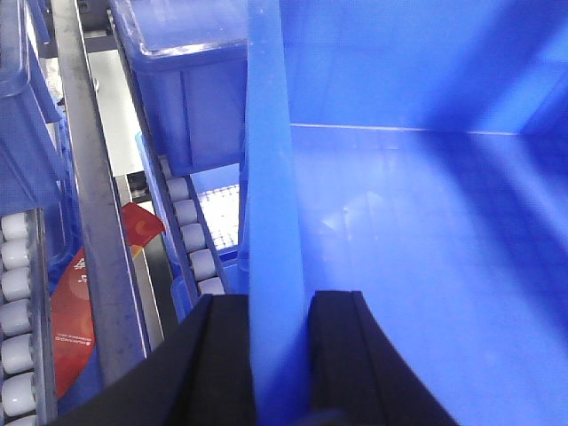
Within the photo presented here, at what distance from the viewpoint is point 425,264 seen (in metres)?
0.311

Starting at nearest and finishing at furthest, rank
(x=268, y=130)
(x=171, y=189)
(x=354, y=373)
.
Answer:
1. (x=354, y=373)
2. (x=268, y=130)
3. (x=171, y=189)

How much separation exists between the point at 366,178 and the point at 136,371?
287 millimetres

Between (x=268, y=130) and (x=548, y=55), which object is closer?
(x=268, y=130)

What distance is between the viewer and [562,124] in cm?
38.3

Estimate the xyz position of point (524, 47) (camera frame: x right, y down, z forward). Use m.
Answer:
(0.183, -0.107, 0.322)

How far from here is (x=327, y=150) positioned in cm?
35.9

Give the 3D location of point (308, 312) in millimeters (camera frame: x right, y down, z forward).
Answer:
(8, 29, 106)

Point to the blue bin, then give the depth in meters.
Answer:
[399, 223], 0.328 meters

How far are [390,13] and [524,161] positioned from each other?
190 millimetres

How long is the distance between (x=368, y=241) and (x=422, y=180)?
7.6 cm

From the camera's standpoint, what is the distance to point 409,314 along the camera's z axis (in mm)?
288

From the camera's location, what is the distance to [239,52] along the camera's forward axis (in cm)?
37.9

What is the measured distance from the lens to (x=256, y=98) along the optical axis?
0.580 feet

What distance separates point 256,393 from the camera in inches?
3.57

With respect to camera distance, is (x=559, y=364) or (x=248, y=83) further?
(x=559, y=364)

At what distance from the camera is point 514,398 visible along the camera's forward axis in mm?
265
